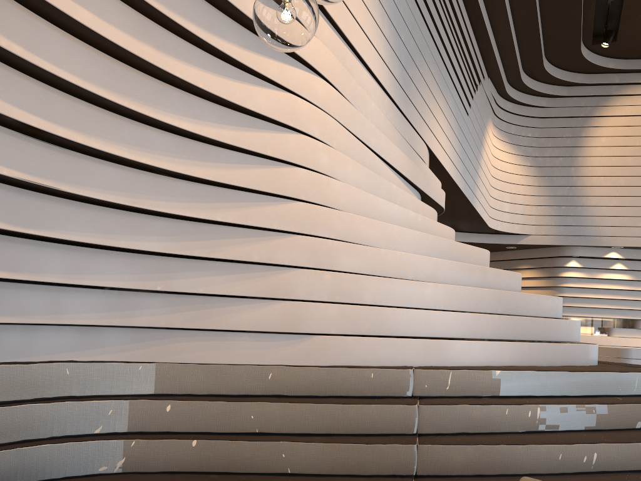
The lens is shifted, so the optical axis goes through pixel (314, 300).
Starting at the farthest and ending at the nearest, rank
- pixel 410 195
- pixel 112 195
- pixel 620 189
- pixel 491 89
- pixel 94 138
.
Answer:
pixel 620 189
pixel 491 89
pixel 410 195
pixel 112 195
pixel 94 138

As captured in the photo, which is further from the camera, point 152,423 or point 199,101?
point 152,423

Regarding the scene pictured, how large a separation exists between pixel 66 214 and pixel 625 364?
4289 millimetres

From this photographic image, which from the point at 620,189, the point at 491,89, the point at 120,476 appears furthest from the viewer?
the point at 620,189

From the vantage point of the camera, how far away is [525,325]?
13.1ft

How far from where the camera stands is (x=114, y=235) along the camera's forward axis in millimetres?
2478

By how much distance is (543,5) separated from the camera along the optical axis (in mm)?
7870

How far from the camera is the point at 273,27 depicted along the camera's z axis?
53.3 inches

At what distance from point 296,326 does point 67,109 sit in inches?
59.2

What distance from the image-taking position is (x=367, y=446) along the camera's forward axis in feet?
9.21

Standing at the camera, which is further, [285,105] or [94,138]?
[285,105]

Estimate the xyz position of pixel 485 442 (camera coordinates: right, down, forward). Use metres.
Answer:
(0.92, 0.76, 2.96)

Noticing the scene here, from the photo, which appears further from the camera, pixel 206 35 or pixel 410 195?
pixel 410 195

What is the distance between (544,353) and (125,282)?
288 cm

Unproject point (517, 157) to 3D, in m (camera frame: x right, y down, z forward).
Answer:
(3.71, -2.60, 10.06)

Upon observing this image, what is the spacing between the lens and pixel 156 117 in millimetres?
2356

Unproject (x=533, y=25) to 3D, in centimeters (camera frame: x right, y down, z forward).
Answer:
(320, -401, 808)

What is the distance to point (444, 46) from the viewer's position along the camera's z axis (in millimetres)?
5923

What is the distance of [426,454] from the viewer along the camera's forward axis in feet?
9.36

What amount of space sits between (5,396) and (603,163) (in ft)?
34.0

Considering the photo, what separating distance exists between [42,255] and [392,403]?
6.15ft

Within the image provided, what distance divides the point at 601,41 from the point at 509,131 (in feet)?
6.32

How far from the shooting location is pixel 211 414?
9.13 feet
